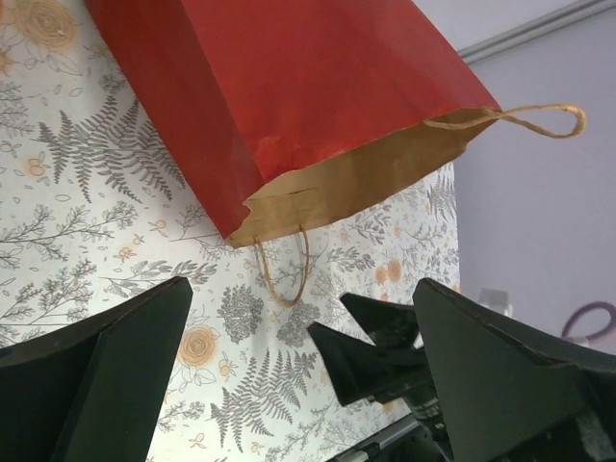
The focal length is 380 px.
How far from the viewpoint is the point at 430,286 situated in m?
0.132

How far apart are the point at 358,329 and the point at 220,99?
0.414 meters

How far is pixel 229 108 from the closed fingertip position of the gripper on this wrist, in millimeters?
125

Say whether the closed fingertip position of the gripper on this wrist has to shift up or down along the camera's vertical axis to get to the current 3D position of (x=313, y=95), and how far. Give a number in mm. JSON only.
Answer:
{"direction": "up", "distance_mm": 106}

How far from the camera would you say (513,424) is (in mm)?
79

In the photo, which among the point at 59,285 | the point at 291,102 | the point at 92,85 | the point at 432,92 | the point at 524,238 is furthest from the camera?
the point at 524,238

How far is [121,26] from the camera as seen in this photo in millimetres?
286

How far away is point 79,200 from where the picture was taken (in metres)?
0.313

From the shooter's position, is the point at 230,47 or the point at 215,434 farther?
the point at 215,434

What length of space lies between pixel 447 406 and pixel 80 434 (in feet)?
0.326

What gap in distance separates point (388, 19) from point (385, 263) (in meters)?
0.388

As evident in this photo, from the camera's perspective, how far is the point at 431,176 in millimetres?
714

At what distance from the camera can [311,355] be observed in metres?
0.485

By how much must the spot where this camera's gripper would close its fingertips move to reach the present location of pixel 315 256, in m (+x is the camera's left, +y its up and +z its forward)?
(-0.010, -0.008, 0.353)

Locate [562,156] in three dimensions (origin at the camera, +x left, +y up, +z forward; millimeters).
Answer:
(-480, 152, 703)

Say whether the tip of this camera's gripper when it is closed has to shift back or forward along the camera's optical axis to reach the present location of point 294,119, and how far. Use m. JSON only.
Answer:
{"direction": "forward", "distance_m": 0.072}

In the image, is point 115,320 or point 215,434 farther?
point 215,434

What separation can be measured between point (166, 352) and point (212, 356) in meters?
0.285

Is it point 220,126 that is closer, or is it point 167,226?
point 220,126

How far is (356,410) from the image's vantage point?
1.736 ft

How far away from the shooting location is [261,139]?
215 millimetres

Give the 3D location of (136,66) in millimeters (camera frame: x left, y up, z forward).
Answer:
(140, 137, 298)

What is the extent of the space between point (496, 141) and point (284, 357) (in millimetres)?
643

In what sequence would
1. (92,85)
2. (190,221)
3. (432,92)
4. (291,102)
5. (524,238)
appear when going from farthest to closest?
(524,238), (190,221), (92,85), (432,92), (291,102)

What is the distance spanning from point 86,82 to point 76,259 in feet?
0.505

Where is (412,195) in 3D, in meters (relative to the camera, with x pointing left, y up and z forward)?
(-0.181, 0.072, 0.665)

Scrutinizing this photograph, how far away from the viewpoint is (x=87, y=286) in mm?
313
